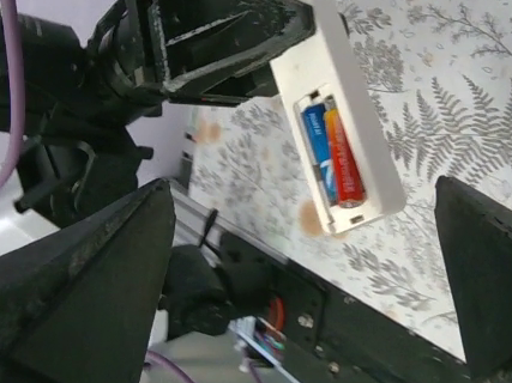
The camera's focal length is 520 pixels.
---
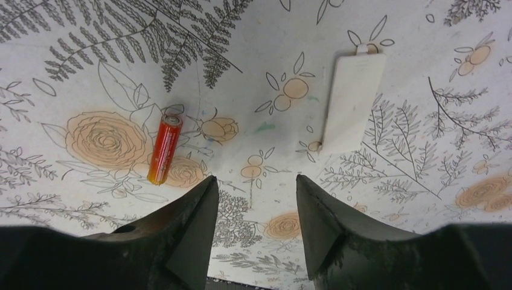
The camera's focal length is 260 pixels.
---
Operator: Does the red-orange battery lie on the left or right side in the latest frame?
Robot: Left.
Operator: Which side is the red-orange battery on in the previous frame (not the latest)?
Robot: Right.
